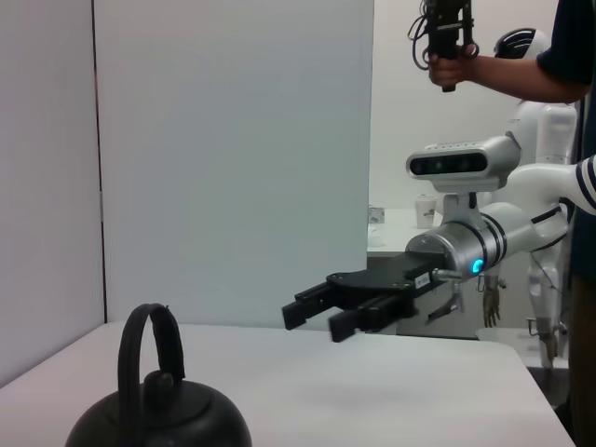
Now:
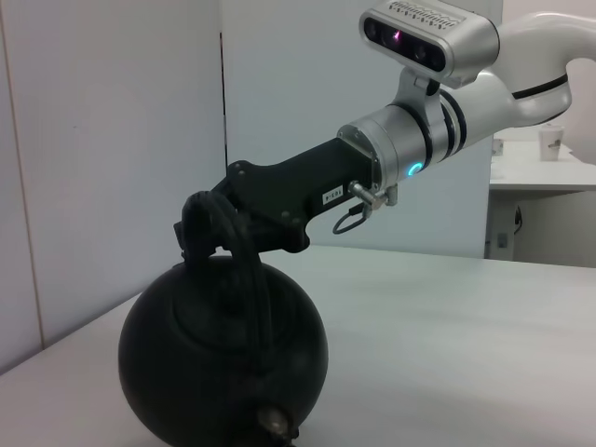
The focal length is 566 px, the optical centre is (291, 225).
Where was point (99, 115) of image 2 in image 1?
out of view
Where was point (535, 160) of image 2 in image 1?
[413, 228]
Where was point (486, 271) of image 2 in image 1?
[367, 346]
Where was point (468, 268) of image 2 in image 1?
[350, 344]
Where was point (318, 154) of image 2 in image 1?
moved
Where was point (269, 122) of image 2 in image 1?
[149, 197]
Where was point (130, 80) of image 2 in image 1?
out of view
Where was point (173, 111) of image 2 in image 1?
[40, 187]
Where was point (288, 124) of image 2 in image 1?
[168, 199]
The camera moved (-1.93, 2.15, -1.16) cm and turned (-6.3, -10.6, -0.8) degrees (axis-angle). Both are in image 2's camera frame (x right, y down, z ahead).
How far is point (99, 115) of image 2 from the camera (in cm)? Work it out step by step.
In image 1: out of view, so can't triangulate
Depth by eye ≈ 62.5 cm
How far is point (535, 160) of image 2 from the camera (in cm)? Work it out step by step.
In image 1: (413, 228)
Lens distortion: small
Corrected for the turn = (413, 228) rotated by (6.3, 10.6, 0.8) degrees = (530, 166)
Disparity in y = 166 − 160 = 6 px, too small to triangulate
Depth by eye ≈ 208.8 cm
